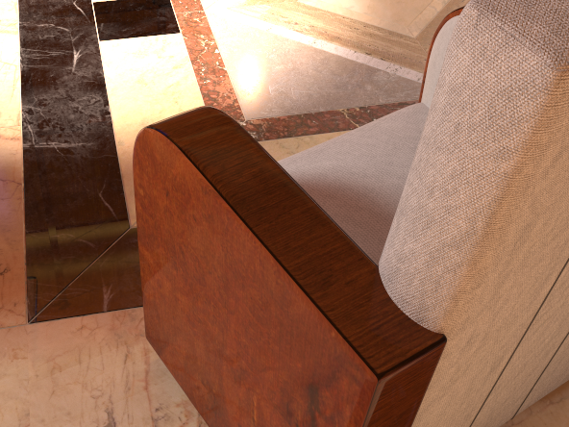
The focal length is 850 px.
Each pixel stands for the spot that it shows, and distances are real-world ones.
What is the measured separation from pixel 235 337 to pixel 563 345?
511mm

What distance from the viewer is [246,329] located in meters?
1.17

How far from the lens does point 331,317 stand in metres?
0.97

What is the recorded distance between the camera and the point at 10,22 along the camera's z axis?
249 centimetres

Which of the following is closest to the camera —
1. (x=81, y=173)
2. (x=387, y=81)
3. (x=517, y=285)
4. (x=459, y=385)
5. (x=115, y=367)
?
(x=517, y=285)

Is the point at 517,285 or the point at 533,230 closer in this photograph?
the point at 533,230

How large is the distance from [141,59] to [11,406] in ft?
3.78

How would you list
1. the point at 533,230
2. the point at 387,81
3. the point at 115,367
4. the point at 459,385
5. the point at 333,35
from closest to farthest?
the point at 533,230 < the point at 459,385 < the point at 115,367 < the point at 387,81 < the point at 333,35

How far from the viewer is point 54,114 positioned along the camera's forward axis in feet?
7.09

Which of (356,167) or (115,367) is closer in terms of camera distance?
(356,167)

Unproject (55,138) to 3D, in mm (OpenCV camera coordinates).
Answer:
(-573, -187, 2091)

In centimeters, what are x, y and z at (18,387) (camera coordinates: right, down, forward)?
(-48, 32, 156)

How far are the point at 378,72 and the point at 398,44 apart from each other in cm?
17

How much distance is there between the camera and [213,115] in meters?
1.20

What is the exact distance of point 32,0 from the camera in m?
2.59

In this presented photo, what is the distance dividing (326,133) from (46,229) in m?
0.74

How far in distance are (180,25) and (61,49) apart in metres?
0.37

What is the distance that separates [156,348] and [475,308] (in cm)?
76

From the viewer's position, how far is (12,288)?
1.72 metres

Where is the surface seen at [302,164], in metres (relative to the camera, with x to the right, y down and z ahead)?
(0.03, -0.08, 1.48)

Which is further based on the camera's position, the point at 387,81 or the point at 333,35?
the point at 333,35

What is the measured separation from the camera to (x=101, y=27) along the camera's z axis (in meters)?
2.49

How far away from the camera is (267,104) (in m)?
2.24
